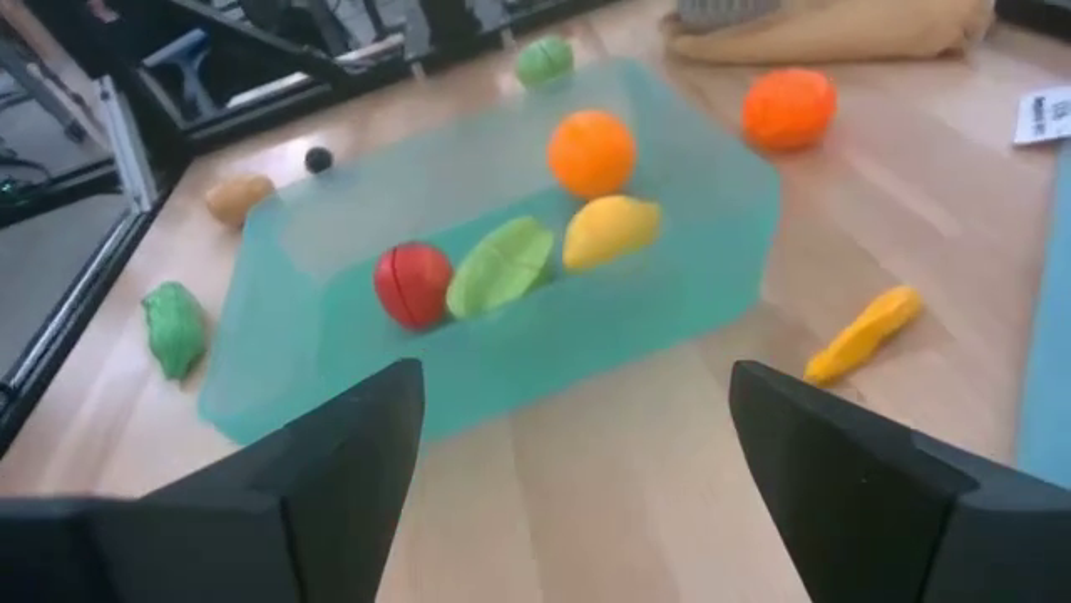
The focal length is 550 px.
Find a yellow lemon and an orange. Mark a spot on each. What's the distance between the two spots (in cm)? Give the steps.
Yellow lemon: pixel (611, 228), depth ≈ 27.4 cm
Orange: pixel (593, 144), depth ≈ 32.1 cm
Gap across the image ≈ 5.6 cm
Depth gap = 32.1 − 27.4 = 4.7 cm
Straight-line distance = √(gap across the image² + depth gap²) = √(5.6² + 4.7²) = 7.3 cm
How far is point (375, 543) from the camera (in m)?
0.08
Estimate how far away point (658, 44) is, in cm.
49.3
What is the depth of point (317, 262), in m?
0.36
